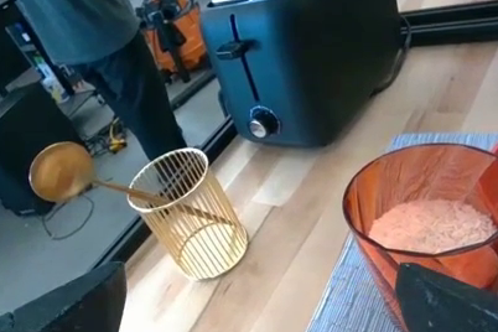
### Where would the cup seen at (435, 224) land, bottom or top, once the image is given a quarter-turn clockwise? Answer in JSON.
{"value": "bottom"}

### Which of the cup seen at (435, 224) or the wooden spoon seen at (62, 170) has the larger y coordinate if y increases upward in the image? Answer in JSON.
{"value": "the wooden spoon"}

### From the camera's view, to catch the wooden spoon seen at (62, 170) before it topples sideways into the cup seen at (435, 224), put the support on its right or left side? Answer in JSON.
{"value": "right"}

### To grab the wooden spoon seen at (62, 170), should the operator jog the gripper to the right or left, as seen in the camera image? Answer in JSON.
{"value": "left"}

